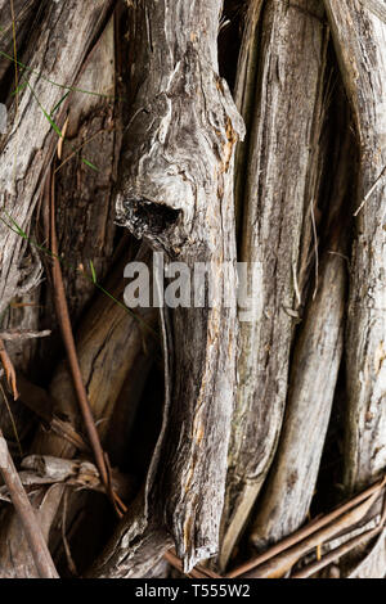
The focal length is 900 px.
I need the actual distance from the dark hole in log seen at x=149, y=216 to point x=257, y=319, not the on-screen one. 21 cm
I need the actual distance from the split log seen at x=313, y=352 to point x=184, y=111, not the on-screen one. 33 cm
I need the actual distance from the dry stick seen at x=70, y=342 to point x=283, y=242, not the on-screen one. 27 cm
